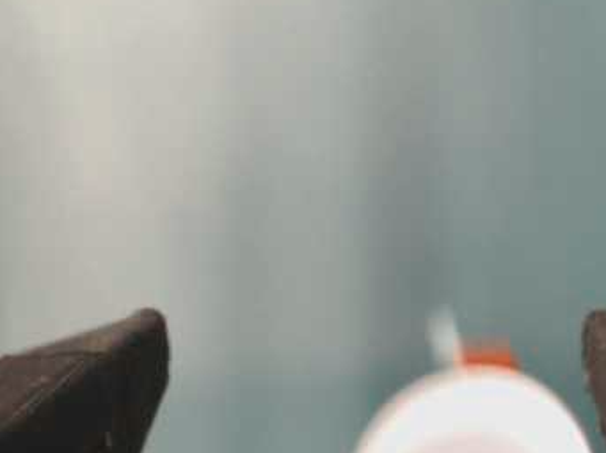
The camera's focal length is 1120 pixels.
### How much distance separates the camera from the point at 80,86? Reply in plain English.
About 52.5 centimetres.

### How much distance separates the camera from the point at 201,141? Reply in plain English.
About 50.7 centimetres.

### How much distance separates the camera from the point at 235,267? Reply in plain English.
About 47.6 centimetres.

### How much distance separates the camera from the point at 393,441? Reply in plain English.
About 36.6 centimetres.

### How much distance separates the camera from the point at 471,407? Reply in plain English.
About 36.5 centimetres.

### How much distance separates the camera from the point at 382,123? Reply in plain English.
About 50.4 centimetres.

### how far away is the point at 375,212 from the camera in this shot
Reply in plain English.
It's roughly 48.4 centimetres from the lens.

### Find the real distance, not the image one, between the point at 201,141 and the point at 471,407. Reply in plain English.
roughly 19.9 centimetres

